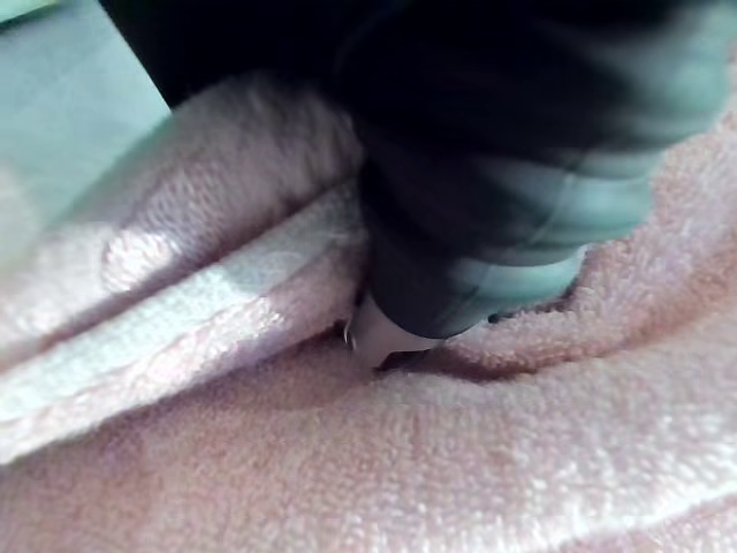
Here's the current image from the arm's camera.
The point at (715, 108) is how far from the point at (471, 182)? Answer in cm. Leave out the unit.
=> 3.2
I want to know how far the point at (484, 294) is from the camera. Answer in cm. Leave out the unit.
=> 6.8
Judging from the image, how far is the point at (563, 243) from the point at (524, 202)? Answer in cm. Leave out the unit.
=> 1.2
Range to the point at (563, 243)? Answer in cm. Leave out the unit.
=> 6.2
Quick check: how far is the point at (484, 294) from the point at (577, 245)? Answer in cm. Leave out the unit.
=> 1.9
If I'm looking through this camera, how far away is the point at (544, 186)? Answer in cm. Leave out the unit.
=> 5.7
